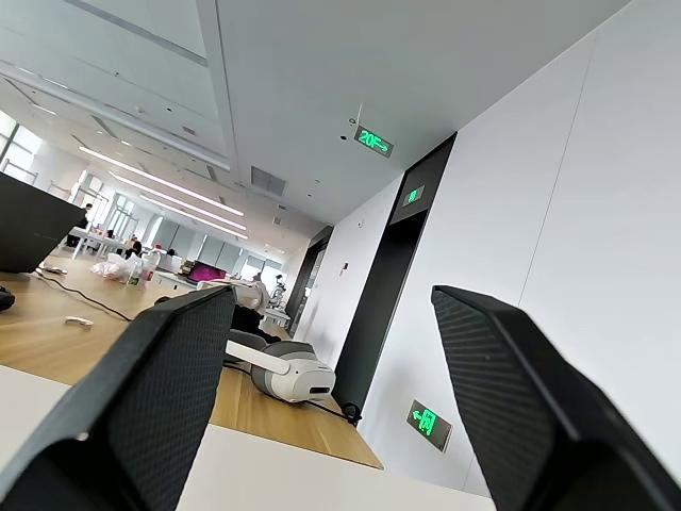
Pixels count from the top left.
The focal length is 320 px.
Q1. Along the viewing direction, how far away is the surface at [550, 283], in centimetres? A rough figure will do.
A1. 107 cm

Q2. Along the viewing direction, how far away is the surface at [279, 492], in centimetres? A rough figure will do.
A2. 32 cm

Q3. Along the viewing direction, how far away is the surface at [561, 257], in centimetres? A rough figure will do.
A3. 108 cm

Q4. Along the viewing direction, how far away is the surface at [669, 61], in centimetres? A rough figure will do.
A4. 96 cm

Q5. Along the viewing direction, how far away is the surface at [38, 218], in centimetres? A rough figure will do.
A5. 79 cm

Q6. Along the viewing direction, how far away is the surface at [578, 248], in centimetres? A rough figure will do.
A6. 103 cm

